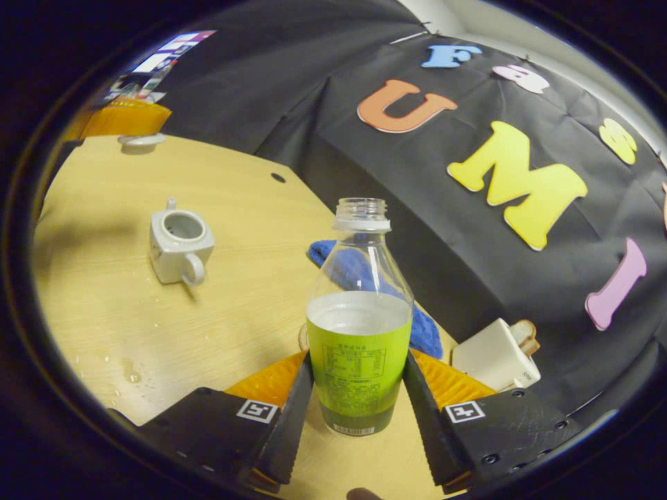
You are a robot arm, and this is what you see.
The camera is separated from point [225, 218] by 362 millimetres.
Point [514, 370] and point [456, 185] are 519 millimetres apart.
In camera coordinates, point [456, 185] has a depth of 510 millimetres.
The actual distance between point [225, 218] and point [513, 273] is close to 649 millimetres.
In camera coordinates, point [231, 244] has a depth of 322 millimetres.
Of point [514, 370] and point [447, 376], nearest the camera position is point [447, 376].
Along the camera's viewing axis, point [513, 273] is 417 millimetres out.
